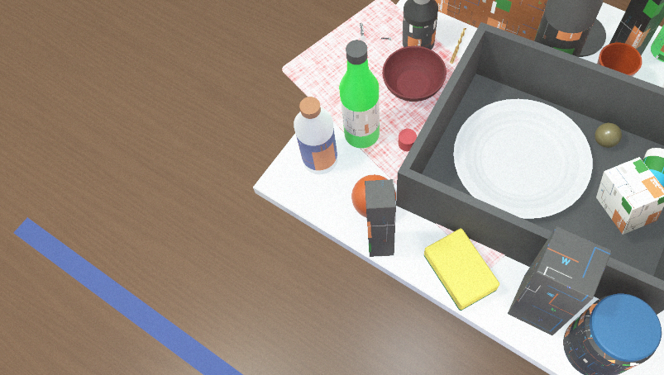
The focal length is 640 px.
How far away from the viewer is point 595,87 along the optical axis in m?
1.004

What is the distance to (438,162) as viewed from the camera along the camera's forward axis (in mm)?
1057

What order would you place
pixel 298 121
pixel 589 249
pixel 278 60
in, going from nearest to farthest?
1. pixel 589 249
2. pixel 298 121
3. pixel 278 60

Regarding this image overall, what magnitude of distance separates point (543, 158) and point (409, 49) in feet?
0.957

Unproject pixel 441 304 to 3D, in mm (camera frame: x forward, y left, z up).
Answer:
(967, -165, -175)

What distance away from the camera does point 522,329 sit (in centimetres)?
93.6

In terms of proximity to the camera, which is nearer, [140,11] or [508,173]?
[508,173]

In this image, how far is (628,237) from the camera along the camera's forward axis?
0.980m

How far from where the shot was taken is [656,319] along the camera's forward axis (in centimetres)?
79.6

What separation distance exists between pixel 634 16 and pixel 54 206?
150.8cm

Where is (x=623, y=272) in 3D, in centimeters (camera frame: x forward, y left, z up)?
(84.0, -38.0, -11.0)

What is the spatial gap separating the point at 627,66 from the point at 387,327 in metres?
0.830

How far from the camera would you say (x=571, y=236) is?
2.561ft

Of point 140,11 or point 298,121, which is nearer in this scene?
point 298,121

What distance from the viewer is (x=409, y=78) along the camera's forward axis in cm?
112.6

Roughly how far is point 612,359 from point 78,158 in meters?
1.541

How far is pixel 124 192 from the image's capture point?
5.892 feet
